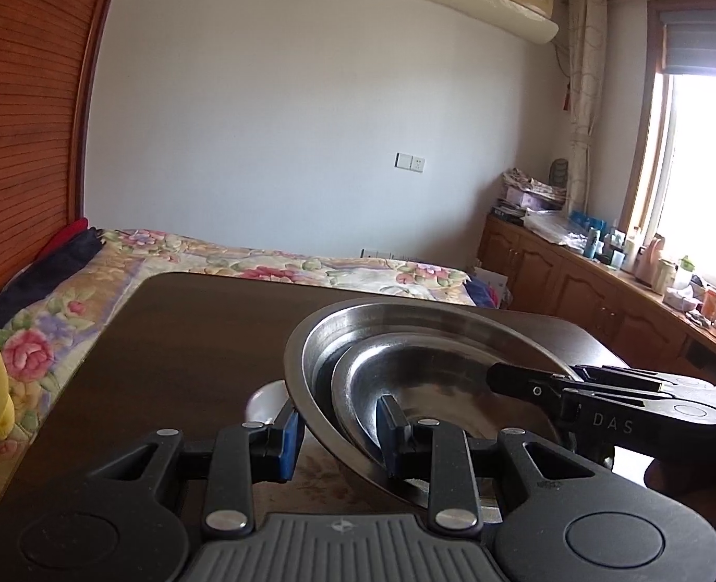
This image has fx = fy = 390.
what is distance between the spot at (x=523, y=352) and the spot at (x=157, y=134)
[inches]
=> 82.9 in
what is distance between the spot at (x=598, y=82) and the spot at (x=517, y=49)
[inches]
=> 21.6 in
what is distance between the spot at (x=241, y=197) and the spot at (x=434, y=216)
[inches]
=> 43.3 in
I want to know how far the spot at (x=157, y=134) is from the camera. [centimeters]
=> 175.7 cm
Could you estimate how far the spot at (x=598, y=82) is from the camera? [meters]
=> 1.721 m
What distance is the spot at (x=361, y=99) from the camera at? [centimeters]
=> 193.6 cm
